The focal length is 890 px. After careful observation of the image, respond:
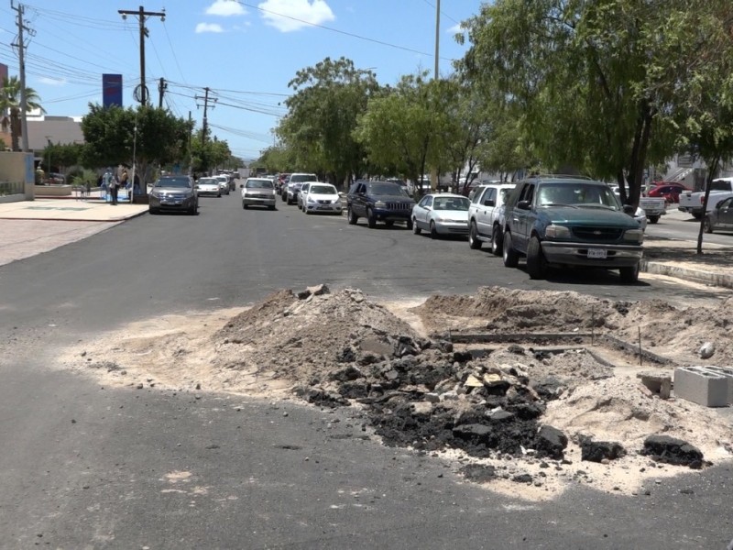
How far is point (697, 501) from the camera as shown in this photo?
5.07 metres

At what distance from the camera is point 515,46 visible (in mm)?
21891

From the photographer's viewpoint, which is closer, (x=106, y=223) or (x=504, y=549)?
(x=504, y=549)

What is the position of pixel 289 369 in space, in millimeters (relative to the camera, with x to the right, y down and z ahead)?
(-690, 856, 8055)

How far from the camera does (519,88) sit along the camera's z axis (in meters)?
22.7

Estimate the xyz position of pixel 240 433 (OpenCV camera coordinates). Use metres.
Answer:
(-0.90, 1.13, 6.37)

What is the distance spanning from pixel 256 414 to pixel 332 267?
424 inches

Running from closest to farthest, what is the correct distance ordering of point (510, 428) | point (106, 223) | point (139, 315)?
point (510, 428)
point (139, 315)
point (106, 223)

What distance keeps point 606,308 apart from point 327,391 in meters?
4.85

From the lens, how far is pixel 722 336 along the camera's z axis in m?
9.27

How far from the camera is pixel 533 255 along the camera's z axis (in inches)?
634

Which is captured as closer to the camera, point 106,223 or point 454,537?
point 454,537

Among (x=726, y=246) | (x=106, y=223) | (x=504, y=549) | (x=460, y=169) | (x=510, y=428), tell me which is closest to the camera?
(x=504, y=549)

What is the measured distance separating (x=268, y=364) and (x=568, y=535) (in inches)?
165

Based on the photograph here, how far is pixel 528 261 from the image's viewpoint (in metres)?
16.4

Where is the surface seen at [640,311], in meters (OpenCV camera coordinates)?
(3.27, 0.43, 10.69)

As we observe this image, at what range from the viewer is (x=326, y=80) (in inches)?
2288

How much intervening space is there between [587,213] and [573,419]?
1022 centimetres

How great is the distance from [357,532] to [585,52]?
18.3 m

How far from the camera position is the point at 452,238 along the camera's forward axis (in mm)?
28047

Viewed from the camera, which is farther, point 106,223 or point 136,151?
point 136,151

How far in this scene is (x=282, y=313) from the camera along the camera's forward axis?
9.58m

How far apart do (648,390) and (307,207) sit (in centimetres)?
3637
